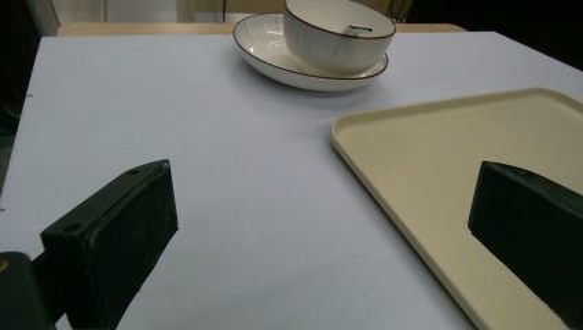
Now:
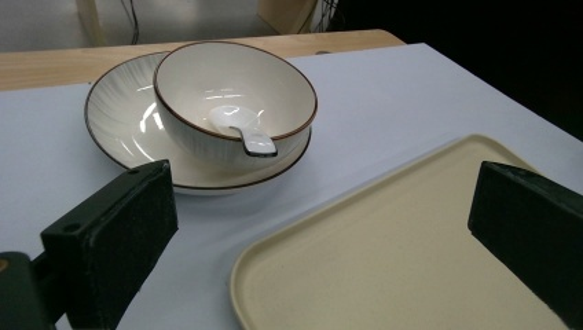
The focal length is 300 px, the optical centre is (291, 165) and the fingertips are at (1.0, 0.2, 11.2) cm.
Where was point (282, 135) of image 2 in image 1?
[371, 37]
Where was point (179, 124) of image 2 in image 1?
[303, 27]
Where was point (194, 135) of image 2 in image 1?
[312, 34]
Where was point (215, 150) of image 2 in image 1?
[324, 46]
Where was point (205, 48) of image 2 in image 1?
out of view
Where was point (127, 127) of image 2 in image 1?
[260, 46]
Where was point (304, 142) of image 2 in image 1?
[382, 65]
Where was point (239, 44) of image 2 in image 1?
out of view
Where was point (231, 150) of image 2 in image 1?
[337, 43]
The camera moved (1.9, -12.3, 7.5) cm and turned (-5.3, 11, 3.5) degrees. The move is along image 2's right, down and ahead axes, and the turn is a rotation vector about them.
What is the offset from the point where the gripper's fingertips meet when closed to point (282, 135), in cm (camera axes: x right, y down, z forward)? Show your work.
In image 1: (371, 37)
Lens distortion: small
With the camera's turn undone = (371, 37) rotated by (5.3, -11, -3.5) degrees = (305, 4)
Shift in y = 4 - 135 = -131 px
Pixels from centre = 4 - 165 = -161 px
Depth = (focal length * move down - pixels from centre * move ahead) / shift = (300 * (-12.3) - (-161) * 7.5) / (-131) = (-3690 - (-1207.5)) / (-131) = -2482.5 / (-131) = 19.0 cm
Right of the camera = (x - centre x) * depth / focal length = (282 - 291) * 19.0 / 300 = -0.6 cm
Down from the camera = (y - centre y) * depth / focal length = (135 - 165) * 19.0 / 300 = -1.9 cm
From the fingertips = (right, down, depth) - fingertips = (-0.6, -1.9, 19.0) - (1.0, 0.2, 11.2) = (-1.6, -2.1, 7.8) cm
If I closed now, would that point be between the fingertips? no
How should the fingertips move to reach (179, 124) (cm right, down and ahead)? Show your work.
In image 1: (303, 27)
Lens distortion: small
With the camera's turn undone = (303, 27) rotated by (5.3, -11, -3.5) degrees = (234, -9)
Shift in y = -9 - 124 = -133 px
Pixels from centre = -9 - 165 = -174 px
Depth = (focal length * move down - pixels from centre * move ahead) / shift = (300 * (-12.3) - (-174) * 7.5) / (-133) = (-3690 - (-1305)) / (-133) = -2385 / (-133) = 17.9 cm
Right of the camera = (x - centre x) * depth / focal length = (179 - 291) * 17.9 / 300 = -6.7 cm
Down from the camera = (y - centre y) * depth / focal length = (124 - 165) * 17.9 / 300 = -2.4 cm
From the fingertips = (right, down, depth) - fingertips = (-6.7, -2.4, 17.9) - (1.0, 0.2, 11.2) = (-7.7, -2.6, 6.7) cm
If I closed now, would that point be between the fingertips? no
